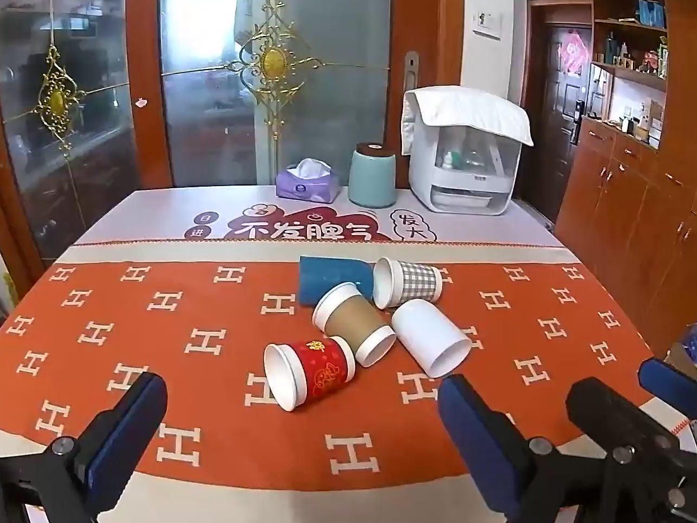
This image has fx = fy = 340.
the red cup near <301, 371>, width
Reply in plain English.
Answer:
Close to 0.065 meters.
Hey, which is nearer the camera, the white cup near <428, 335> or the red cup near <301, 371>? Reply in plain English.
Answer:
It looks like the red cup is nearer.
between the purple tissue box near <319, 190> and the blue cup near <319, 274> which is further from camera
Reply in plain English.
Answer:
The purple tissue box.
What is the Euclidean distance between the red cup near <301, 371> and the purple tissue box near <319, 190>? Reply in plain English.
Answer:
Just about 0.571 meters.
